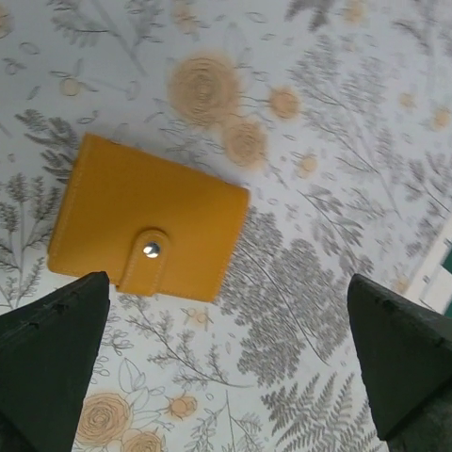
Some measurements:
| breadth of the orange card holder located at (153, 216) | 10.2 cm |
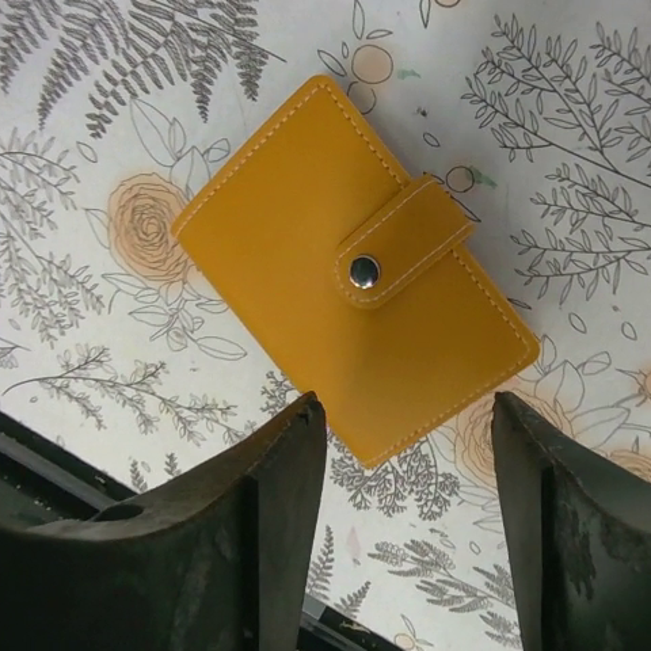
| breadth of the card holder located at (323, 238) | 10.3 cm |
